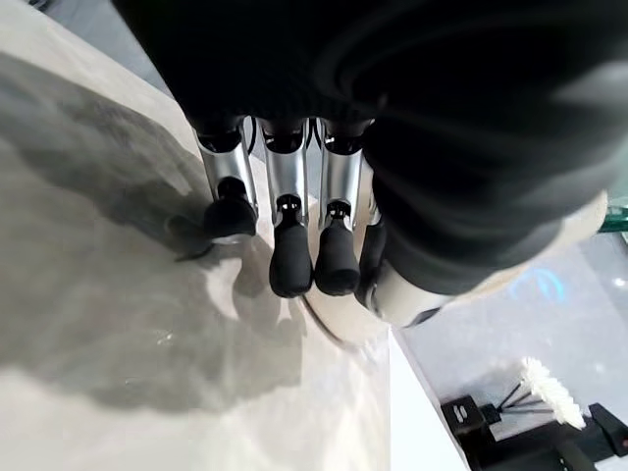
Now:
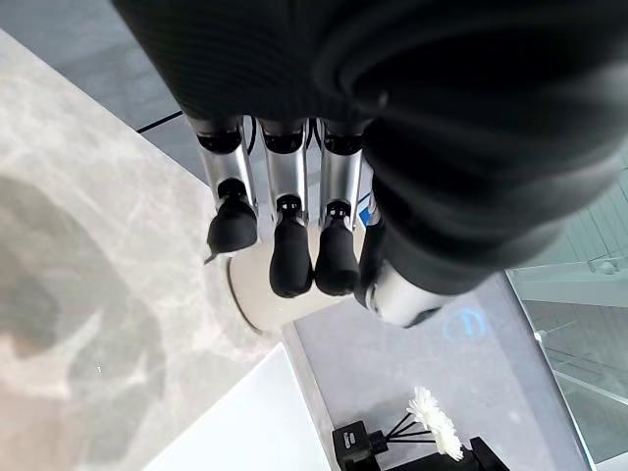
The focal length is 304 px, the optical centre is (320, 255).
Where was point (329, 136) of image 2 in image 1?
on the gripper
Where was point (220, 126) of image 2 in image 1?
on the gripper
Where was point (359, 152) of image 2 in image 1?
on the gripper
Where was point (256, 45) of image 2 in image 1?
on the gripper
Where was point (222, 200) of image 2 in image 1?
on the gripper
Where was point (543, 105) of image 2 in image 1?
on the gripper
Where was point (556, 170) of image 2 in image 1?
on the gripper
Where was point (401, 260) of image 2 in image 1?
on the gripper
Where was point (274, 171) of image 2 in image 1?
on the gripper
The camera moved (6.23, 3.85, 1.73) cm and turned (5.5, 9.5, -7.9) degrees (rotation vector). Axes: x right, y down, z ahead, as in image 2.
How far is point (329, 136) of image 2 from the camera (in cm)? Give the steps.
Same point in image 1: it moves with the camera, so can't triangulate
Estimated depth: about 11.6 cm
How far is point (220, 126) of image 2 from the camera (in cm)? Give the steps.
Same point in image 1: it moves with the camera, so can't triangulate
Estimated depth: about 11.0 cm
